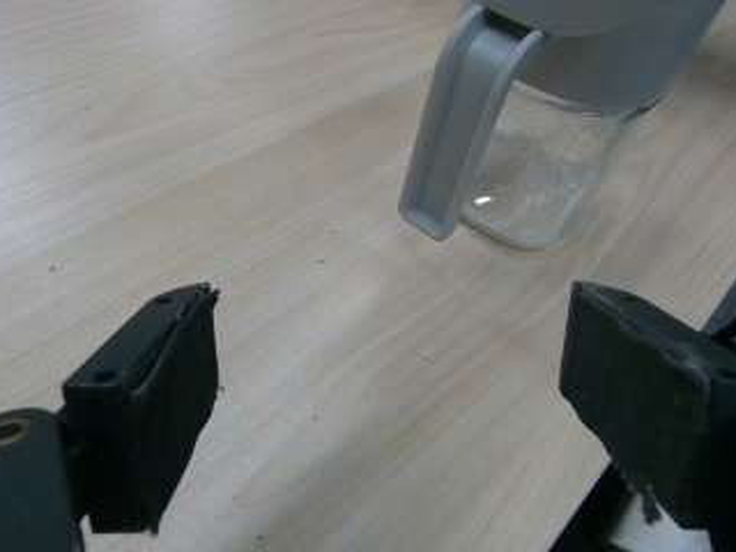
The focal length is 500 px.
(1) Which is nearer to us in this shot, the surface at (189, 297) or the surface at (332, 461)?
Solution: It's the surface at (189, 297).
(2) Please report the distance between the lens and the surface at (550, 157). Report lengths in cm.
Solution: Looks like 18.6 centimeters.
(3) Could you estimate how far the surface at (304, 116) is from the camera, in cm?
Solution: Maybe 25.2 centimeters.
